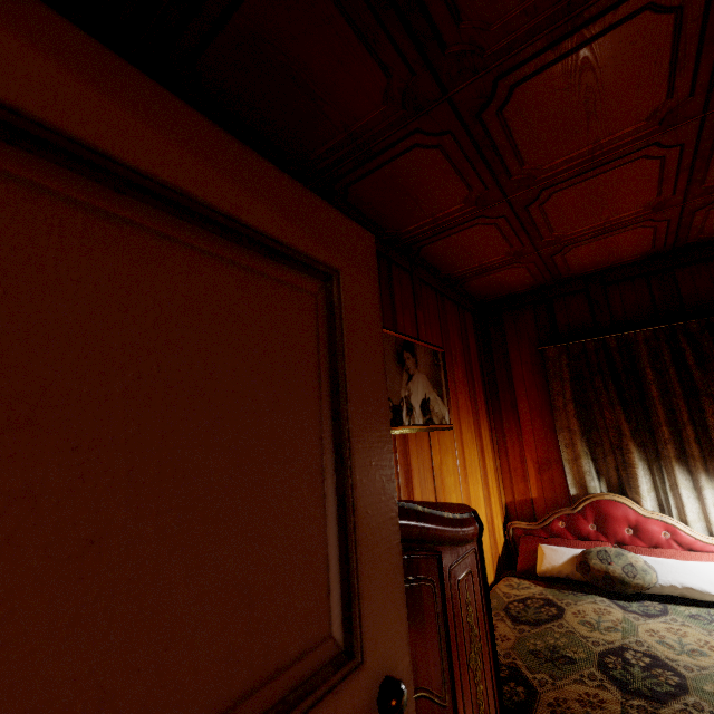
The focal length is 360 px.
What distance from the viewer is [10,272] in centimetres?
32

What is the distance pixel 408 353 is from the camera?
2367 mm

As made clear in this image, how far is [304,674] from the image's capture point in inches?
19.8

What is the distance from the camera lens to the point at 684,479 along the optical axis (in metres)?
2.60

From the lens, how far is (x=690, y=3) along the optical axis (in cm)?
114

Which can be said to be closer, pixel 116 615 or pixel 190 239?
pixel 116 615

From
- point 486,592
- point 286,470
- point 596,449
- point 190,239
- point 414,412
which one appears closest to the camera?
point 190,239

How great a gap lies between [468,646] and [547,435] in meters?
2.45

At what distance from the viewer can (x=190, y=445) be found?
42cm

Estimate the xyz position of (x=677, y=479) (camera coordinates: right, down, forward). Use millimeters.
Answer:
(2344, 893, 2609)

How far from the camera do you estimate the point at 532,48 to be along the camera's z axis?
49.0 inches

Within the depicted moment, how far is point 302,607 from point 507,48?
1.71m

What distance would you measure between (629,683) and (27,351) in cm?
238

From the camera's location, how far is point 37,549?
0.30 meters

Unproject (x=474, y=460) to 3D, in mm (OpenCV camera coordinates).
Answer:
(979, 859, 2971)

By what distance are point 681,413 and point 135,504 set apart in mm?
3491

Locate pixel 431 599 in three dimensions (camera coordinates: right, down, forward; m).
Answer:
(0.22, 0.73, 1.08)

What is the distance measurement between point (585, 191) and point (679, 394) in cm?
176

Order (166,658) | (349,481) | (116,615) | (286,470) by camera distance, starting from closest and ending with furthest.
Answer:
(116,615) → (166,658) → (286,470) → (349,481)

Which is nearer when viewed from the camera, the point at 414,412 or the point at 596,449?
the point at 414,412

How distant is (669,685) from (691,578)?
1013 millimetres

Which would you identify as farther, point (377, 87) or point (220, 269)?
point (377, 87)

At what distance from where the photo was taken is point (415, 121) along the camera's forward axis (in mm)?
1503
